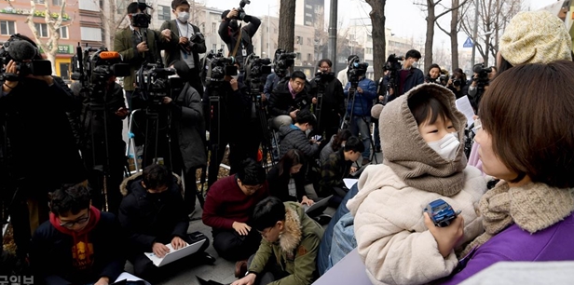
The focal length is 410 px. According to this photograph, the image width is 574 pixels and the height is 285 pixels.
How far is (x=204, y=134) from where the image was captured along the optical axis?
4334 mm

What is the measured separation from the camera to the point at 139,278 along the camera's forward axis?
2819 mm

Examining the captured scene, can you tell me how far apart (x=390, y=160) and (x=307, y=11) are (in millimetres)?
66608

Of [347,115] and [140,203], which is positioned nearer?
[140,203]

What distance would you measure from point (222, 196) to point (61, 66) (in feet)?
94.1

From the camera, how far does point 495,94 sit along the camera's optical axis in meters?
0.91

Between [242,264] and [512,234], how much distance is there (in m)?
2.57

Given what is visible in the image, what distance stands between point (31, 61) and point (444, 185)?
2996 millimetres

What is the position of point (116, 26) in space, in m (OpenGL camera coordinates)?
(-8.90, 6.04, -21.43)

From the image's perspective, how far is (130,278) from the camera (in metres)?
2.82

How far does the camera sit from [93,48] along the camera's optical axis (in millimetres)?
4186

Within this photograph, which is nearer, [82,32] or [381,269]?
[381,269]

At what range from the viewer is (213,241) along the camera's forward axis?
3.61 meters

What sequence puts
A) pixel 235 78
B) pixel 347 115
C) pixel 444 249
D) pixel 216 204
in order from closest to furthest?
pixel 444 249
pixel 216 204
pixel 235 78
pixel 347 115

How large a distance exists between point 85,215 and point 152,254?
0.65m

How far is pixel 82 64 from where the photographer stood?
12.3 ft

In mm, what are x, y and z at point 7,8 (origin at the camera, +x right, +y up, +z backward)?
(-16723, 8015, -24682)

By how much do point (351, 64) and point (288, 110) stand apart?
142 cm

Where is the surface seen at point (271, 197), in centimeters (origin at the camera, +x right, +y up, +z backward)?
(-10, -37, -278)

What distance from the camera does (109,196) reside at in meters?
3.92

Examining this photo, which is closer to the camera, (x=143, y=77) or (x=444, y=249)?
(x=444, y=249)

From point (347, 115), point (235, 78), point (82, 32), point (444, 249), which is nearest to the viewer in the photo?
point (444, 249)

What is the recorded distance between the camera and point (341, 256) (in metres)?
1.81
